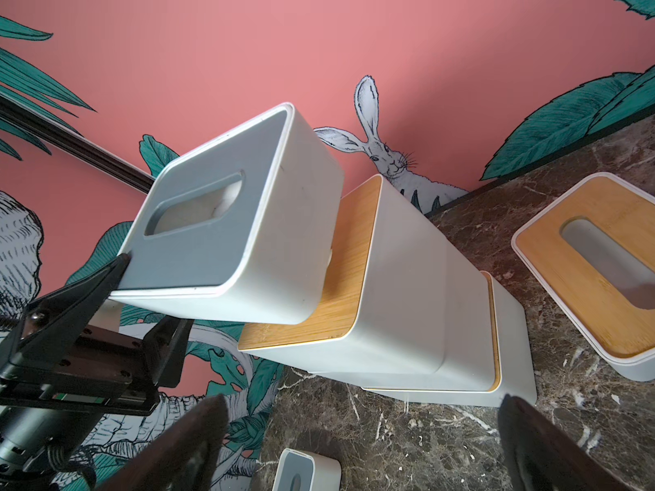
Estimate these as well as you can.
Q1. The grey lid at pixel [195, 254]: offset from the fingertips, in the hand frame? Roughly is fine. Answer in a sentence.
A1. Travel 0.10 metres left, 0.02 metres up and 0.08 metres forward.

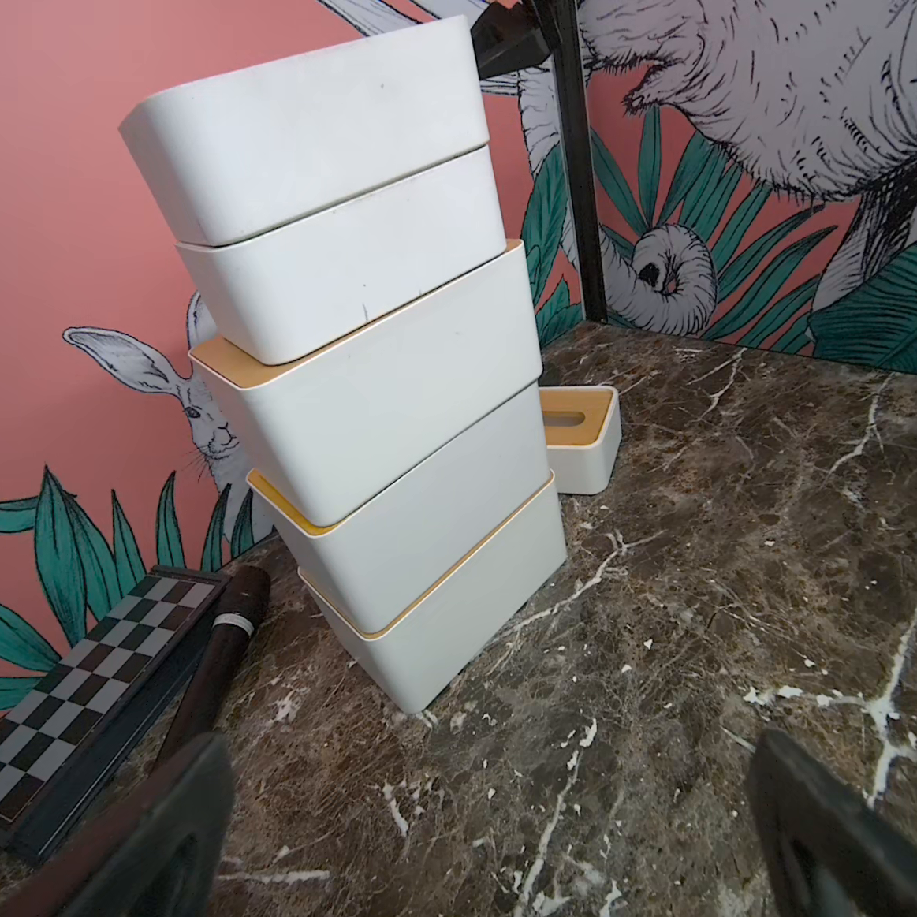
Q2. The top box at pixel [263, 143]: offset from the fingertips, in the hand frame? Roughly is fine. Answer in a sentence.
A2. Travel 0.10 metres left, 0.10 metres up and 0.22 metres forward.

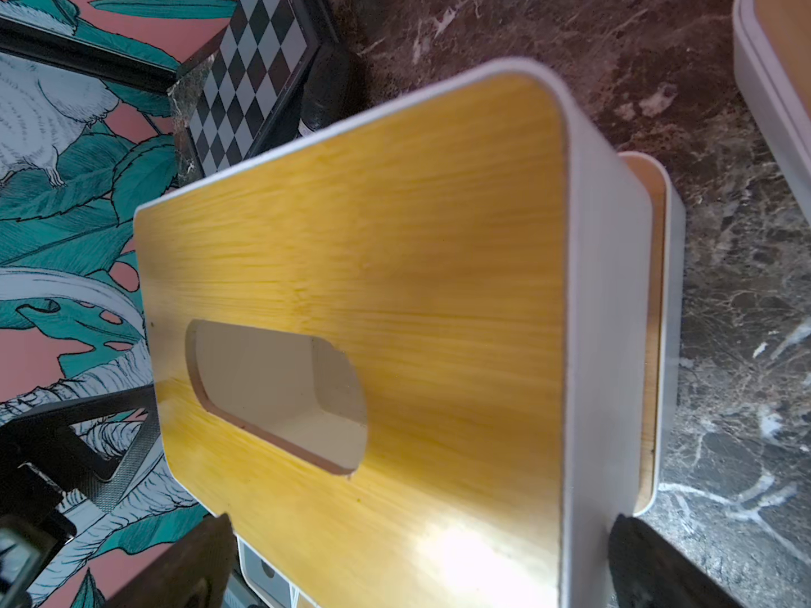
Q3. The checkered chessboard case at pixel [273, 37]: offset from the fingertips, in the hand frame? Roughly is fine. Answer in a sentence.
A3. Travel 0.13 metres left, 0.15 metres up and 0.35 metres forward.

